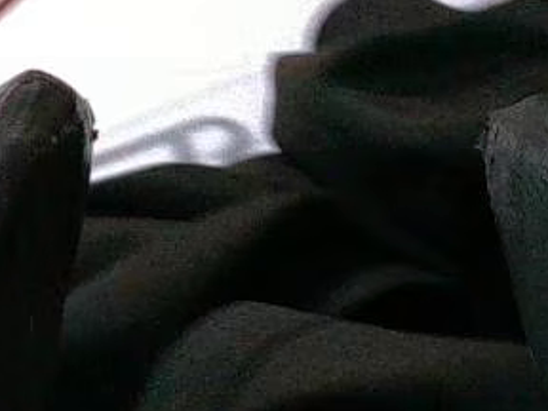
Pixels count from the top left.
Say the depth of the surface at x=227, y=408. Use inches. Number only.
4.9
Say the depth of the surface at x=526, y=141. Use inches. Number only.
3.6
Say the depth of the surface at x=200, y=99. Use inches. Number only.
15.1
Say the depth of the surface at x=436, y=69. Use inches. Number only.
7.4
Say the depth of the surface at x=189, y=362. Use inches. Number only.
5.2
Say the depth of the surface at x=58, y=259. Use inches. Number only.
3.3
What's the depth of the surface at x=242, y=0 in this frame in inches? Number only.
20.3
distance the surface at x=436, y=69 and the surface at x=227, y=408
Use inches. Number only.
4.0
